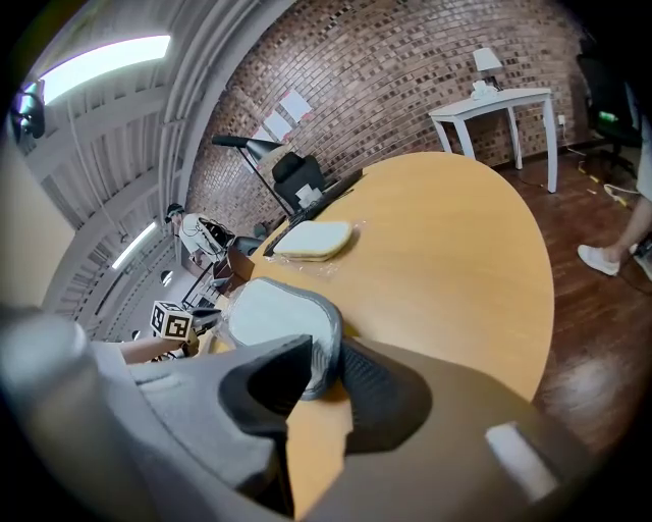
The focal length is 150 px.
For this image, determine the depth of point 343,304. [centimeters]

15.9 cm from the camera.

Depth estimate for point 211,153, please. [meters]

I'd say 1.650 m.

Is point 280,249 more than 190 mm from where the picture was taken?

yep

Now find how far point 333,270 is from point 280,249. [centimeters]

I get 17.8 cm.

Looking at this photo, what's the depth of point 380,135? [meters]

Maybe 1.143 m.

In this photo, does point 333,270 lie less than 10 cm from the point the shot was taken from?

nope

